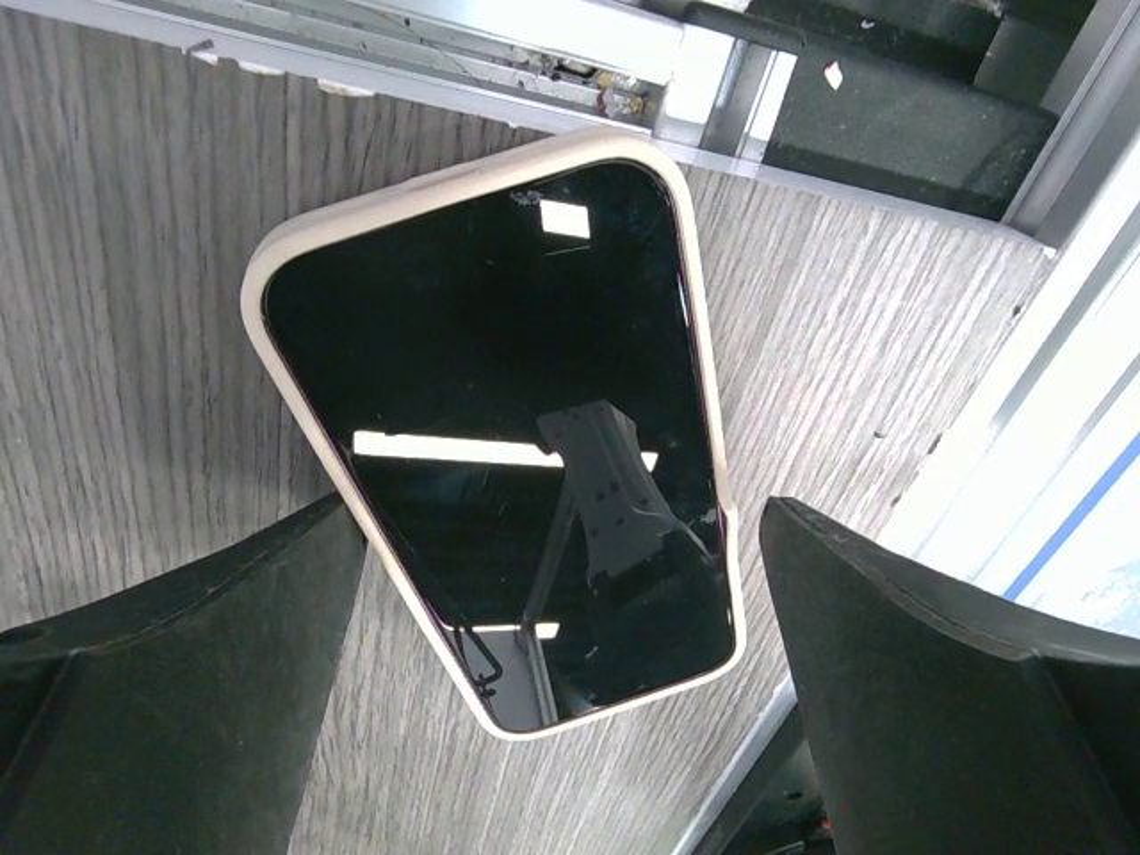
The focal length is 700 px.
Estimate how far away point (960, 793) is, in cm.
7.3
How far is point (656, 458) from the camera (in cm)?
14.6
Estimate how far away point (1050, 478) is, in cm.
19.4
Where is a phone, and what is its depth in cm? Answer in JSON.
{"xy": [481, 333], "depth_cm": 12.3}
